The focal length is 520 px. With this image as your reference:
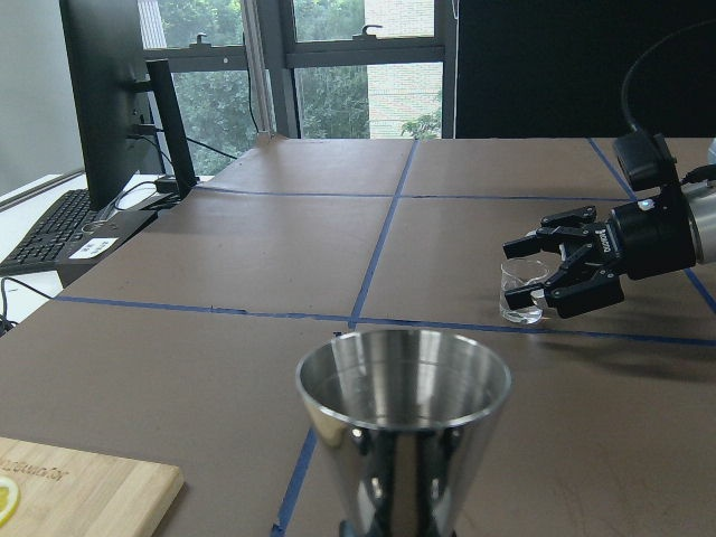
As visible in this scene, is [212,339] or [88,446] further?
[212,339]

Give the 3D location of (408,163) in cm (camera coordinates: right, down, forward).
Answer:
(10.7, -22.8, 110.3)

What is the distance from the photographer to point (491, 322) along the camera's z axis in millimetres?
577

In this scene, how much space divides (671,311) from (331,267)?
0.409 meters

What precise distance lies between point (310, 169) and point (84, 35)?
47.1 centimetres

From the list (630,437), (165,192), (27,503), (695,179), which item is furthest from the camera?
(165,192)

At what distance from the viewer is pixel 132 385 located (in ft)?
1.686

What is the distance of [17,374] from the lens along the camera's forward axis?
537 mm

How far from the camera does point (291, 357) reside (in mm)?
539

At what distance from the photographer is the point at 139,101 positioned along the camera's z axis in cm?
105.8

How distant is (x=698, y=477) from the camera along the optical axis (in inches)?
15.18

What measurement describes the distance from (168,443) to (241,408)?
0.067 metres

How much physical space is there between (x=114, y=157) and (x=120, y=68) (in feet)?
0.554

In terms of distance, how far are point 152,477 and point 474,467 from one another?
0.853 feet

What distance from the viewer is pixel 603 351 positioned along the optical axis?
52.1 cm

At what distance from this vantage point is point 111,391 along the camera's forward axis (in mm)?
507

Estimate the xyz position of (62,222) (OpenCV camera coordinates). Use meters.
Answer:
(-0.648, -0.108, 1.135)

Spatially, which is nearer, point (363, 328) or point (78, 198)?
point (363, 328)

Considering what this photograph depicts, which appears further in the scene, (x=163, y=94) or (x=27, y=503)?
(x=163, y=94)

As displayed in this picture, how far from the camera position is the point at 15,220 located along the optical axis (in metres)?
1.202

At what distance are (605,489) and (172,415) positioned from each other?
36.4cm

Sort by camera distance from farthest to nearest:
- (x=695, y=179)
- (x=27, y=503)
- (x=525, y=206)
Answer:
1. (x=525, y=206)
2. (x=695, y=179)
3. (x=27, y=503)

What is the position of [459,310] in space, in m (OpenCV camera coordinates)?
(0.116, 0.045, 0.601)
